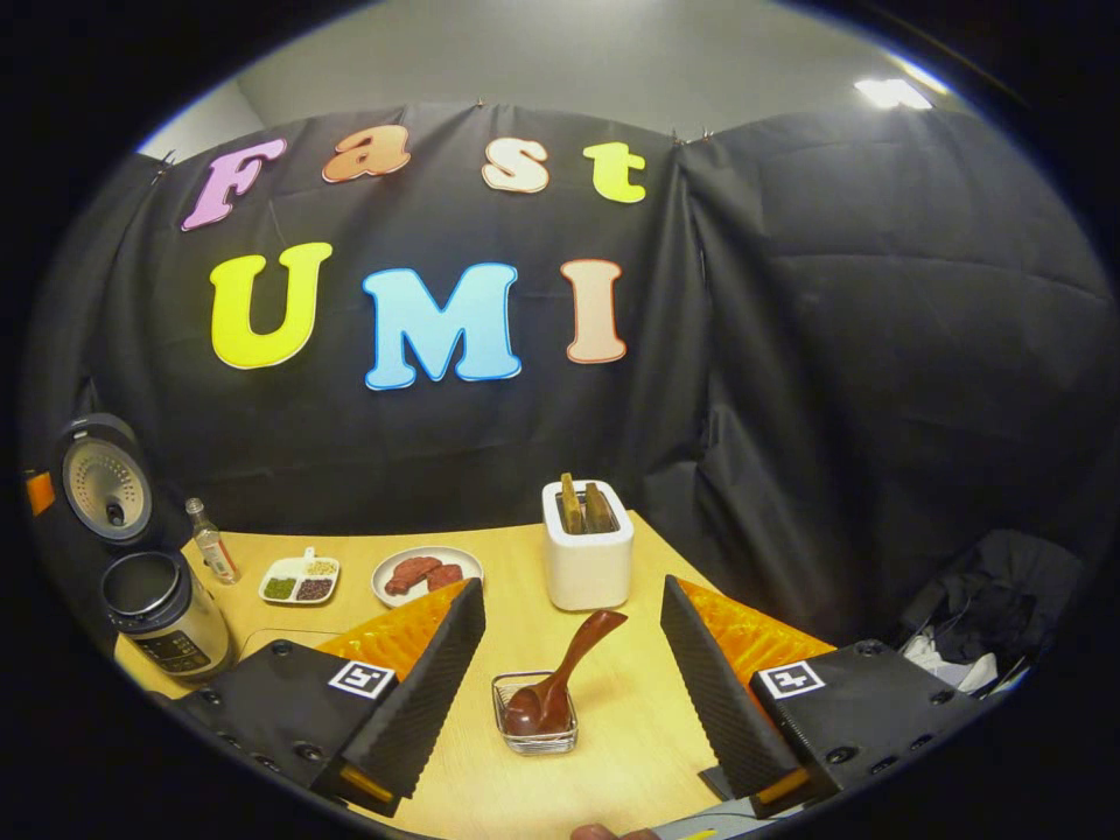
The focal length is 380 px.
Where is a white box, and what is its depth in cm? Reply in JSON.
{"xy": [587, 560], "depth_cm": 48.7}
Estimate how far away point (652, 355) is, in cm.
101.2
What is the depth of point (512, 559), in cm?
66.1
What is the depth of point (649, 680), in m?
0.362
